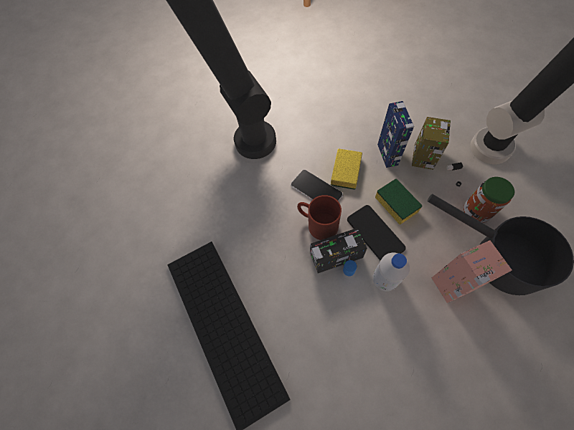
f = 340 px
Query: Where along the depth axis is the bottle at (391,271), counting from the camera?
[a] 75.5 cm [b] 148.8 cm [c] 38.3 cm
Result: [a]
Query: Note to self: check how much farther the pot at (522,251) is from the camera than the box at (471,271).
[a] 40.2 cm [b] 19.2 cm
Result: [b]
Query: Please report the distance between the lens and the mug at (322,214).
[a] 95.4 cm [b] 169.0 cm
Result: [a]
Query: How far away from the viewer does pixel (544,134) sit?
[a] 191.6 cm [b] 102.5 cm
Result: [b]
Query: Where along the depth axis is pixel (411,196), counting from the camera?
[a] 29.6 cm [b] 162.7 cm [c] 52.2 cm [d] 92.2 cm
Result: [d]
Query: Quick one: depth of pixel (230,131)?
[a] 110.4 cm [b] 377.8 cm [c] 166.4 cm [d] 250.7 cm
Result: [a]
